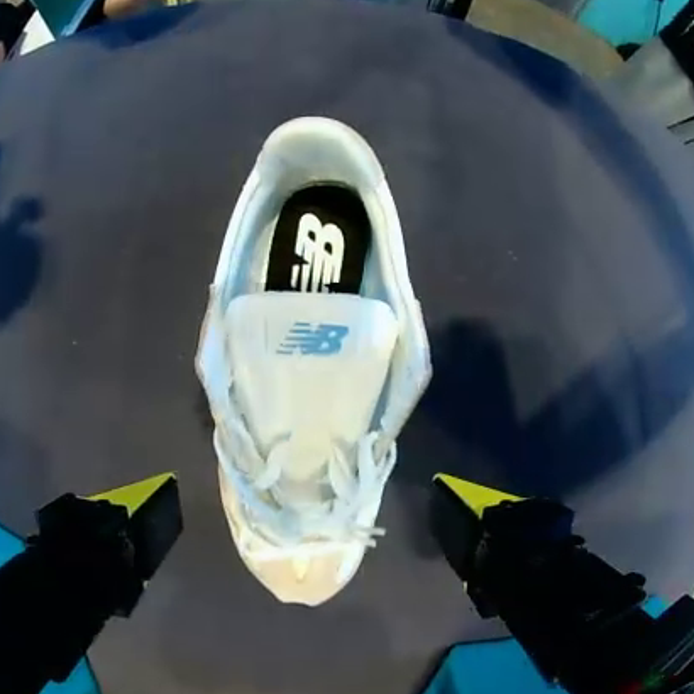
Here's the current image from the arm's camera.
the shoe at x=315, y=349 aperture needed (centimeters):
9.4
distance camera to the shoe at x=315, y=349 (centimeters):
14.6
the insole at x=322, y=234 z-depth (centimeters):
17.7
